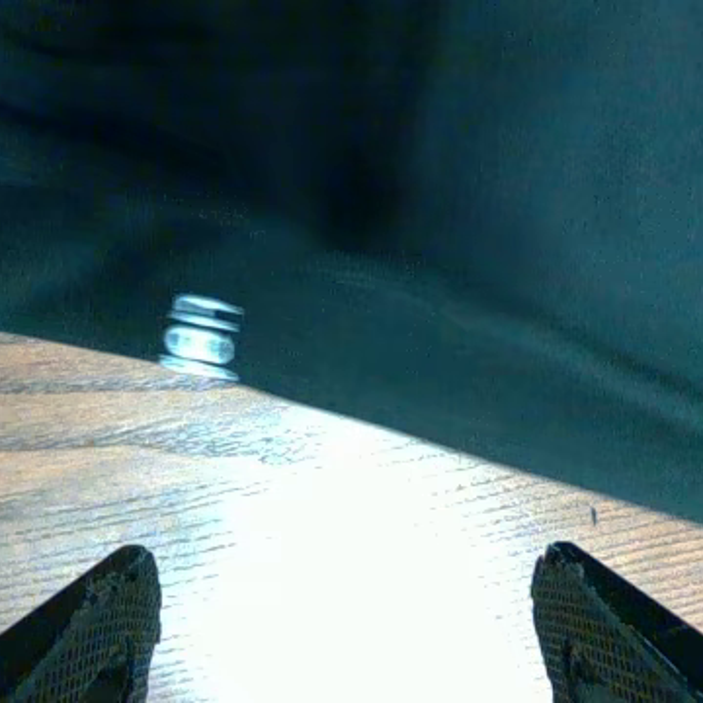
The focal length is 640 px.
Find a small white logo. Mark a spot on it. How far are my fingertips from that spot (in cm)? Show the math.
Where the fingertips would meet: pixel (342, 577), depth ≈ 9.5 cm
Small white logo: pixel (198, 340), depth ≈ 16.4 cm
Forward = object depth - fingertip depth = 16.4 - 9.5 = 6.9 cm
Right of the fingertips ≈ -3.8 cm
Down from the fingertips ≈ -3.7 cm
Total distance = √(forward² + right² + down²) = √(6.9² + (-3.8)² + (-3.7)²) = 8.7 cm
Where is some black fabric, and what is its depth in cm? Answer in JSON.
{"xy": [571, 223], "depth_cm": 17.1}
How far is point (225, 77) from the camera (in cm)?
15.3
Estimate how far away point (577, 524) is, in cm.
19.0
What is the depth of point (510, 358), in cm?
17.6
